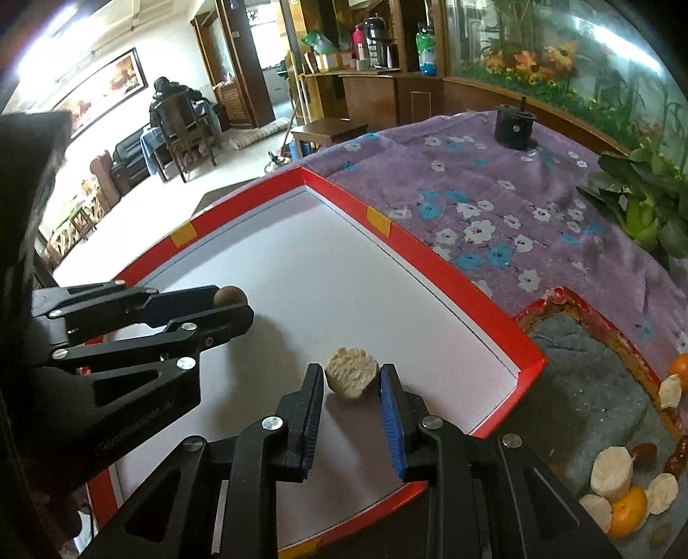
Question: Find the true width of the pale cut fruit chunk seen at x=351, y=377.
Answer: 0.023 m.

Question: For this image, determine the depth of the black container seen at x=514, y=123.
Answer: 0.255 m.

Question: what is distance of the purple flowered cloth seen at x=495, y=207 to the camera
Answer: 0.205 m.

Question: Let me check the distance from the purple flowered cloth seen at x=495, y=207 to the black container seen at x=514, y=123.
Answer: 0.206 m.

